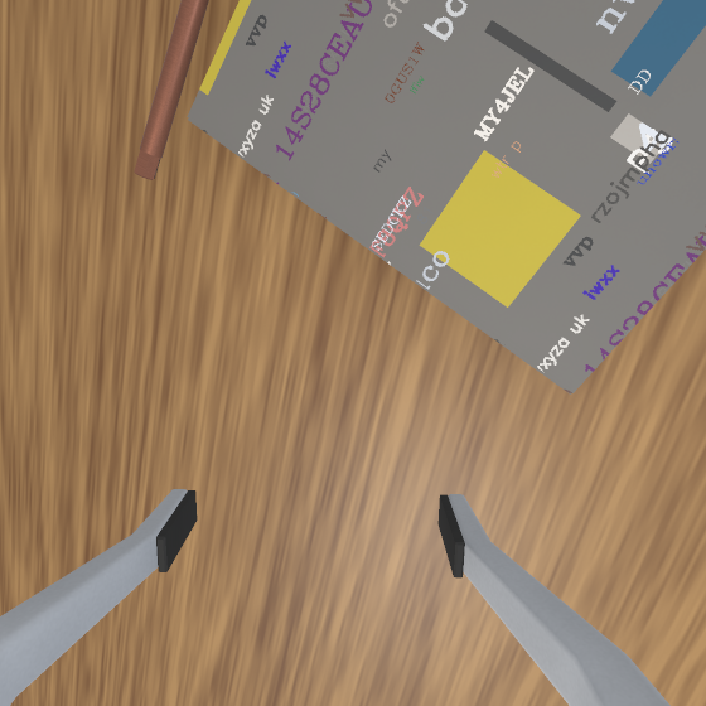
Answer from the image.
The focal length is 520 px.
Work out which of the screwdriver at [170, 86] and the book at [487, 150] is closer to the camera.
the book
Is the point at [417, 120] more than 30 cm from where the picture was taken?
no
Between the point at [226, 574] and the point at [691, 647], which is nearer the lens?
the point at [691, 647]
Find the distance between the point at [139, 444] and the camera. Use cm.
27.0 cm
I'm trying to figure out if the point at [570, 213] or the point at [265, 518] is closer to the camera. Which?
the point at [570, 213]
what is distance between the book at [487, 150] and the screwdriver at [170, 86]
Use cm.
12.5 cm
